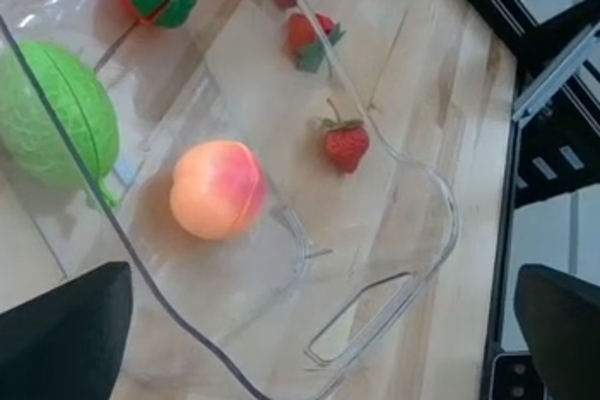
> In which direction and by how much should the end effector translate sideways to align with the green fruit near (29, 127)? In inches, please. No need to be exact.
left: 5in
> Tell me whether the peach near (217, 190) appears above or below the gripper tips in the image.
above
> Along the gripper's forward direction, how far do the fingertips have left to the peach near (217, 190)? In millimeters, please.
roughly 172mm
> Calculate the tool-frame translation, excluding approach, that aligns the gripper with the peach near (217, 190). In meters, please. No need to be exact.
left: 0.04m, down: 0.04m
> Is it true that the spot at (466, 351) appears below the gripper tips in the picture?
yep
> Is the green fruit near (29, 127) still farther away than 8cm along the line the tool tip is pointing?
yep
